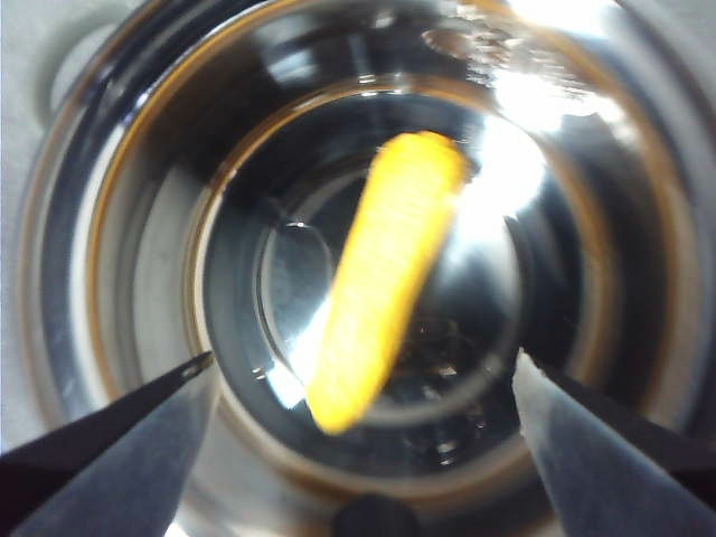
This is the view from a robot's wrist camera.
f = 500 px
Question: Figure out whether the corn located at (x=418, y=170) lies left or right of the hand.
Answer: right

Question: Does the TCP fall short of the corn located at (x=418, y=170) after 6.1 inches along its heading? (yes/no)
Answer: no

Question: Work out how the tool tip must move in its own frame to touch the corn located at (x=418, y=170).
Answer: 0.8 inches right / 1.4 inches up / 3.6 inches forward

